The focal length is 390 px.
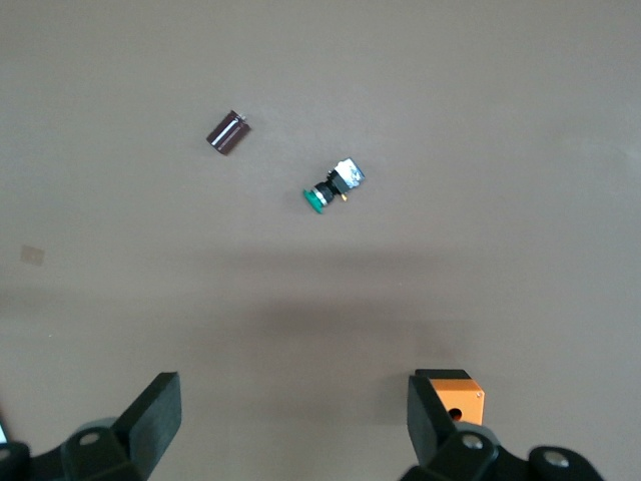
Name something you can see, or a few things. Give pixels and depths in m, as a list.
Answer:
- green-capped button (330, 189): 0.505 m
- dark cylinder (226, 132): 0.490 m
- orange box (455, 396): 0.510 m

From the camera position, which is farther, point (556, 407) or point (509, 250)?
point (556, 407)

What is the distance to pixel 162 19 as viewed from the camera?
1.615 feet

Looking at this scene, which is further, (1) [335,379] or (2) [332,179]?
(1) [335,379]

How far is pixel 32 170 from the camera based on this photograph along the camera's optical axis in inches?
20.20

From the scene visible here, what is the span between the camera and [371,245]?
542 millimetres

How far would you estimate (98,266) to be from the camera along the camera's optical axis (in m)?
0.53

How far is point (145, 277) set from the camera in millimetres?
538

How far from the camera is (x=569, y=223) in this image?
0.55m

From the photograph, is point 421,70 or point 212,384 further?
point 212,384

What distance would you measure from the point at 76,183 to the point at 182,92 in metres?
0.19

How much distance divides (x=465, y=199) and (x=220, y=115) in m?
0.35

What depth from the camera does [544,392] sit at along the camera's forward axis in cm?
58.1

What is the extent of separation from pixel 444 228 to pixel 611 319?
291 mm

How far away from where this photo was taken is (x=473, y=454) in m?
0.10

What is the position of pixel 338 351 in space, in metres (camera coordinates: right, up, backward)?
(0.022, -0.158, -0.562)

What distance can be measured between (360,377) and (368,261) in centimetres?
17.4

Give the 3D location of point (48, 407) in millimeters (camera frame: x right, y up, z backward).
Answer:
(-399, -240, -558)
